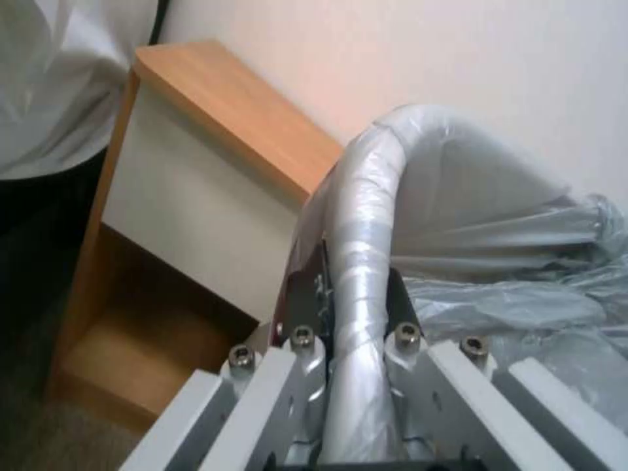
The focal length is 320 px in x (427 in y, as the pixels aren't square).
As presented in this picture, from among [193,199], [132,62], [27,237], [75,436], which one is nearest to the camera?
[132,62]

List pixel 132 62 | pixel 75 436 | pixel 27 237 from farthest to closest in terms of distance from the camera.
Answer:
pixel 27 237
pixel 75 436
pixel 132 62

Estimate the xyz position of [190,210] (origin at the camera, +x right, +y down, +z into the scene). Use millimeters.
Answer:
(-150, -26, 387)

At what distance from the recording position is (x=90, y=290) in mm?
457

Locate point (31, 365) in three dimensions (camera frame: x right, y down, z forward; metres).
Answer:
(-0.444, 0.148, 0.494)

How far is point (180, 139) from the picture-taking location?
0.355 meters

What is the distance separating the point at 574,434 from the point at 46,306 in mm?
722

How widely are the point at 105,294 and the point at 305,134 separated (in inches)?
15.51

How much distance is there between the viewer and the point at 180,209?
0.386 meters

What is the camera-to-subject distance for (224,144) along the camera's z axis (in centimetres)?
35.7

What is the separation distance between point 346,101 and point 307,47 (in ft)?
0.363

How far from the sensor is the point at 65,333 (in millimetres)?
444

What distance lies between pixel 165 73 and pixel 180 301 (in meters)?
0.433

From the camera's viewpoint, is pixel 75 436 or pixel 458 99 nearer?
pixel 75 436

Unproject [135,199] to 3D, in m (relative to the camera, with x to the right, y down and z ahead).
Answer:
(-0.215, -0.035, 0.379)

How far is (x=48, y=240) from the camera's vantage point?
620mm

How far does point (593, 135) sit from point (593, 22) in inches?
7.08

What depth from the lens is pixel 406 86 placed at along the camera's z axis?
0.651m

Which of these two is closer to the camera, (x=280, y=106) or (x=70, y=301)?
(x=70, y=301)

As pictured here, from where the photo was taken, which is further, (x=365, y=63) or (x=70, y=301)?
(x=365, y=63)

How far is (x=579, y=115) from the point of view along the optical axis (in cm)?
66.9

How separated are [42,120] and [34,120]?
0.011 meters

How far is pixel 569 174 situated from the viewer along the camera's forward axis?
0.724m
